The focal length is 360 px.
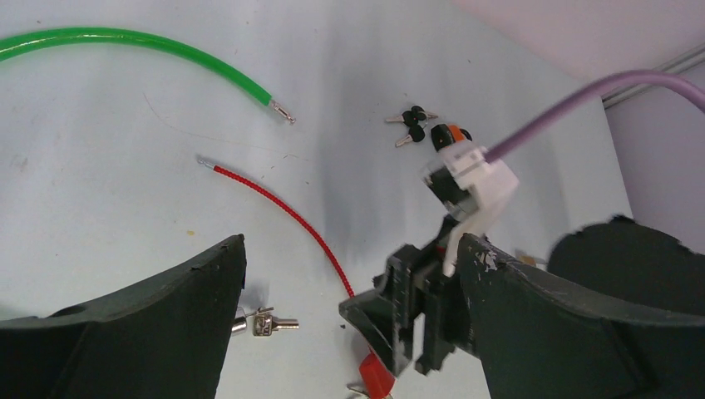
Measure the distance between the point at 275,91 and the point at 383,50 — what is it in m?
0.191

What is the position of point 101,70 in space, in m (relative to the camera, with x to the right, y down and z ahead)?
(-0.221, -0.113, 0.309)

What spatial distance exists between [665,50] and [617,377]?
0.955 metres

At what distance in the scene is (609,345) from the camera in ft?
0.199

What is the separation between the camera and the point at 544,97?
0.693 m

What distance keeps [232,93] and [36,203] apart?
0.614ft

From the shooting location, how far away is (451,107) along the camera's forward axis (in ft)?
1.759

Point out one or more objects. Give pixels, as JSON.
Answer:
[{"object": "green plastic-coated cable", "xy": [166, 46]}]

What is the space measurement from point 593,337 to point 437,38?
0.591 metres

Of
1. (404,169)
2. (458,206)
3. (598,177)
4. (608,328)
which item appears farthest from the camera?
(598,177)

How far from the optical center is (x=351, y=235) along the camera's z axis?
0.381 meters

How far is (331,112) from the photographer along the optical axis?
42.0cm

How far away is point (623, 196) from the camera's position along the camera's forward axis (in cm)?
73.1

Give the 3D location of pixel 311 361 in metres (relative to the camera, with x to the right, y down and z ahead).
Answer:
(-0.039, 0.145, 0.320)

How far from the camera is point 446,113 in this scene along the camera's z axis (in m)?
0.525

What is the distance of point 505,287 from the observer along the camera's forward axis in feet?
0.335

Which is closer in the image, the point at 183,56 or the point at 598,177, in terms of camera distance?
the point at 183,56

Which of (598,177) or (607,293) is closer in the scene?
(607,293)
